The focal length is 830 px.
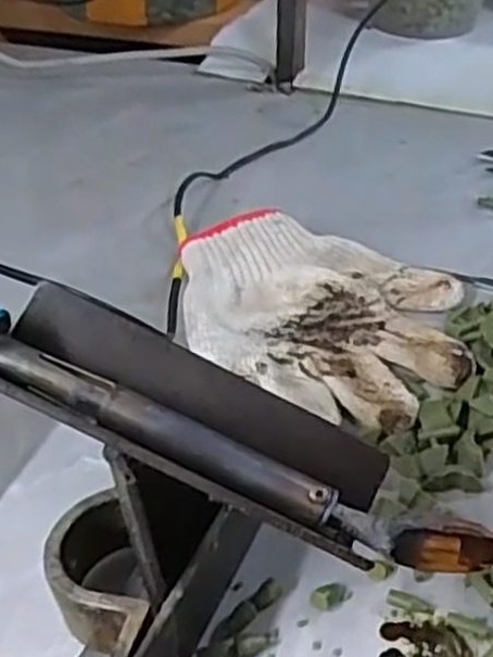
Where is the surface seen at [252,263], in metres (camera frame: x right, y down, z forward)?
(0.004, -0.037, 0.486)

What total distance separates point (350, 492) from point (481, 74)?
1.889 ft

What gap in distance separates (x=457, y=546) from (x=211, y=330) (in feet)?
0.708

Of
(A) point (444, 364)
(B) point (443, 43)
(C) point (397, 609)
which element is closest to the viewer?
(C) point (397, 609)

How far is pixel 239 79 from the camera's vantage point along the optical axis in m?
0.789

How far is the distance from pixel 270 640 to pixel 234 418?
0.088m

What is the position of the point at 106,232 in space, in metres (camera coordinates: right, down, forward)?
(-0.093, -0.063, 0.572)

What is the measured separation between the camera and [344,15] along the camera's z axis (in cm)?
86.8

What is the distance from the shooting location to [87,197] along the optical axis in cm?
62.0

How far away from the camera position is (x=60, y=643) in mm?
307

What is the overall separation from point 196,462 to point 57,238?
0.336 metres

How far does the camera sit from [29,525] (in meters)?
0.358

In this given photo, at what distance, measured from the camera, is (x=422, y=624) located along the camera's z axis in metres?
0.302

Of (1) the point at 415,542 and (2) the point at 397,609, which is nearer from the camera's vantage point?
(1) the point at 415,542

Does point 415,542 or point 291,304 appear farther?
point 291,304

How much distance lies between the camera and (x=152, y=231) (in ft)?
1.846

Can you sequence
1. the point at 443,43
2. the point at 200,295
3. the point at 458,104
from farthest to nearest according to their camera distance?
the point at 443,43 > the point at 458,104 > the point at 200,295

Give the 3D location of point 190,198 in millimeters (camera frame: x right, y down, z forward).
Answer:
(-38, -90, 593)

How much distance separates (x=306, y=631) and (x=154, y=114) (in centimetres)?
53.3

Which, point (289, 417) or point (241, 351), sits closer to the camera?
point (289, 417)

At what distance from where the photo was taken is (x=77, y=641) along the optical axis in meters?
0.305

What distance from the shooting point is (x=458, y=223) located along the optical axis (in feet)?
1.831
